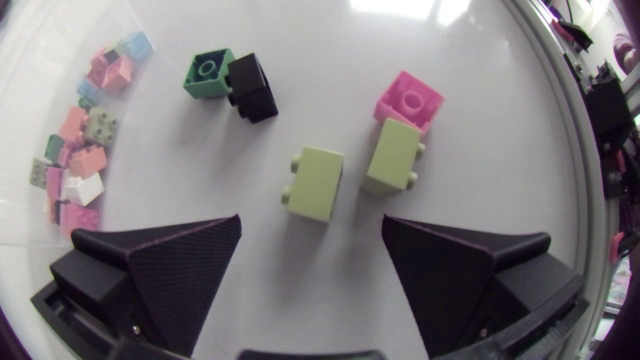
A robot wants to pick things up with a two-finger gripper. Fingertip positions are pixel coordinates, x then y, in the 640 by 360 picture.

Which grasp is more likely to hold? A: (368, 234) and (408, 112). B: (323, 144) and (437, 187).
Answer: A

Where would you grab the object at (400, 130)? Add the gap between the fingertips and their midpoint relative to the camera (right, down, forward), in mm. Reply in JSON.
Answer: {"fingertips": [[380, 230], [395, 112]], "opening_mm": 71, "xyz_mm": [45, 2, 121]}

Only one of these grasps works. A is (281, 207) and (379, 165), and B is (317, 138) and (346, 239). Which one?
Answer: B

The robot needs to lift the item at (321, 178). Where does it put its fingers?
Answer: [[275, 179], [357, 200]]

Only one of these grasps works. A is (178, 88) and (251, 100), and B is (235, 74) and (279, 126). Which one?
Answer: B

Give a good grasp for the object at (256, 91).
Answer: [[214, 90], [309, 105]]

